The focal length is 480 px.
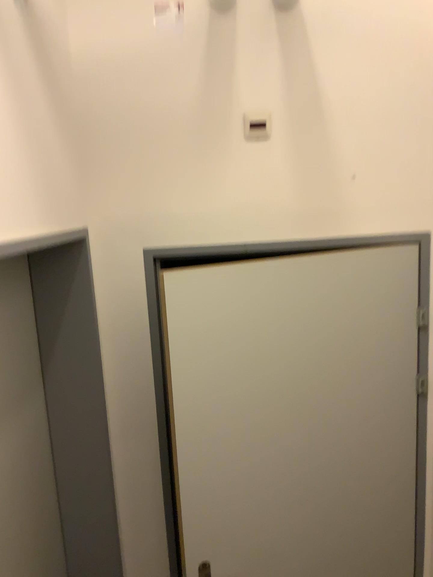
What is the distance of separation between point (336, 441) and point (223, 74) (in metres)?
1.29

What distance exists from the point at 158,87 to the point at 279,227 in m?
0.62

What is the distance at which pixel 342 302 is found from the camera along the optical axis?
156 cm

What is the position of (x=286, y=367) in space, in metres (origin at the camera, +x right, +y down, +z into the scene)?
(0.22, 0.27, 1.50)

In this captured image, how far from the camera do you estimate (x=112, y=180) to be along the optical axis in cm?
163

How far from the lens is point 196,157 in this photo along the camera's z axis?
1.62 meters

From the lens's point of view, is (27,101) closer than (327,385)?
Yes

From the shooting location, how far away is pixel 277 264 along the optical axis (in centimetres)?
143

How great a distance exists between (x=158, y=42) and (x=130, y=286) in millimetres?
816

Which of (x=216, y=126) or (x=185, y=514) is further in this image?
(x=216, y=126)

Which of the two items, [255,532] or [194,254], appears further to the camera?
[255,532]

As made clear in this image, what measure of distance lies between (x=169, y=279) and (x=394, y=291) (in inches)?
31.6

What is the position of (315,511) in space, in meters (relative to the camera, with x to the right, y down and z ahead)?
(0.34, 0.78, 1.63)

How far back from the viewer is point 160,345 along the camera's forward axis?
5.31 feet

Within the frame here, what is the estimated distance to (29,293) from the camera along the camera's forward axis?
5.03ft

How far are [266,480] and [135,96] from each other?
1.32 metres

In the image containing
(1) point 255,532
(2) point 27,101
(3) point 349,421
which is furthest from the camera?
(3) point 349,421

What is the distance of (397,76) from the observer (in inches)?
62.3

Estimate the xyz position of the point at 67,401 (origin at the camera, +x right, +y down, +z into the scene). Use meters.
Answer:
(-0.51, 0.41, 1.63)

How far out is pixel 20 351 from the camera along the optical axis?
1.45 meters

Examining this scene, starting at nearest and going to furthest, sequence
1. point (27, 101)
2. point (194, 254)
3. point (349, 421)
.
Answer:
1. point (27, 101)
2. point (194, 254)
3. point (349, 421)

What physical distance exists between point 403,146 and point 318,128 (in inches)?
11.8

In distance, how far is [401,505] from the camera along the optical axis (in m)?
1.80
